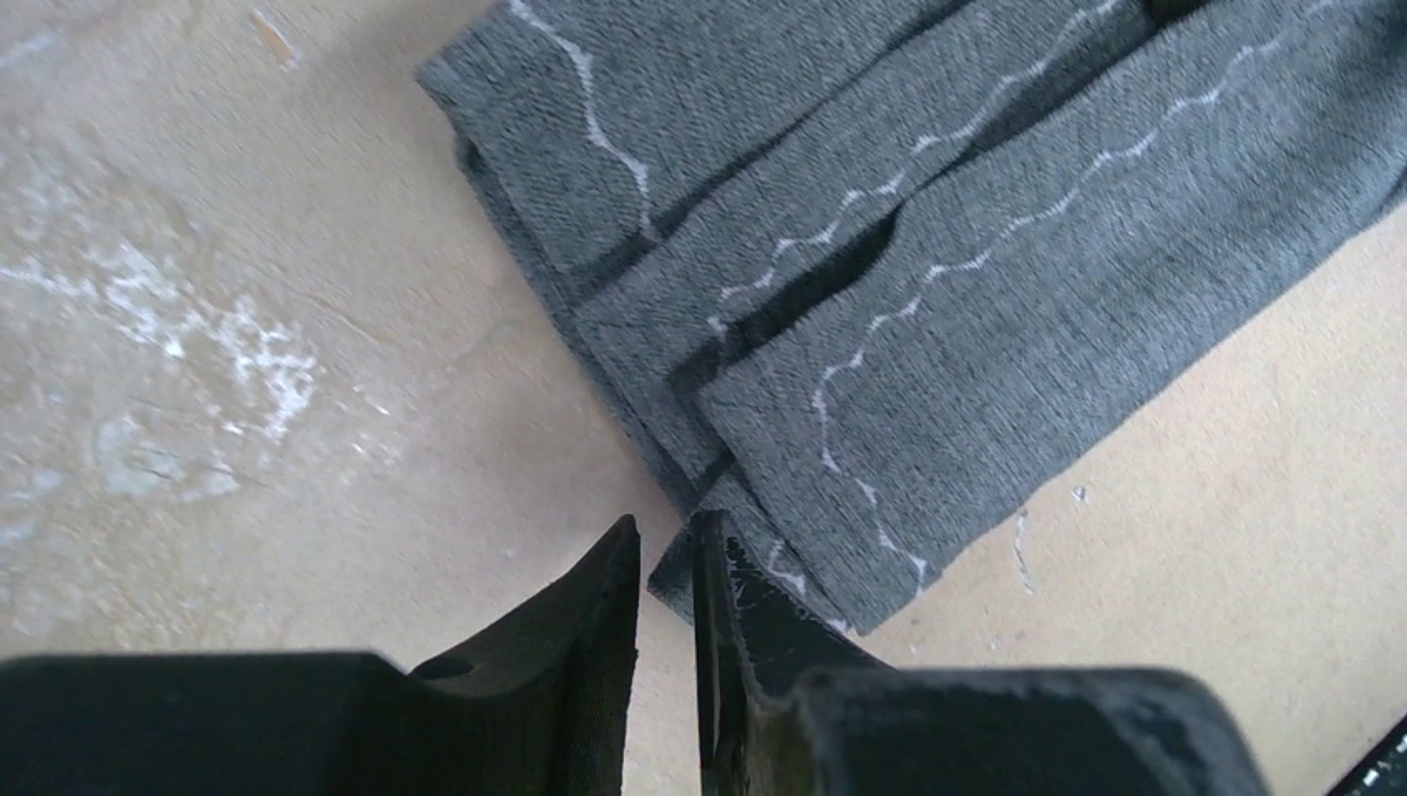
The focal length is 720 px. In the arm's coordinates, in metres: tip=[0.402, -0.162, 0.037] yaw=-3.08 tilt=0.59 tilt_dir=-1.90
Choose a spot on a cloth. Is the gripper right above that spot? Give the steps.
Cloth: at (954, 231)
Spot straight below the gripper: (660, 491)
Error right in the image ≈ 0.066 m
Error up in the image ≈ 0.059 m
Image right, in the arm's axes = (cos(yaw), sin(yaw)) = (cos(-3.08), sin(-3.08)) = (-0.998, -0.062)
Image up, in the arm's axes = (-sin(yaw), cos(yaw)) = (0.062, -0.998)
Move = error right × image right + error up × image up = 0.066 × (-0.998, -0.062) + 0.059 × (0.062, -0.998) = (-0.062, -0.063) m
Target = tip + move = (0.402, -0.162) + (-0.062, -0.063) = (0.340, -0.225) m
Distance to move = √((-0.062)² + (-0.063)²) = 0.088 m
Lined up (within 0.02 m)? 0.088 ≥ 0.02, so no
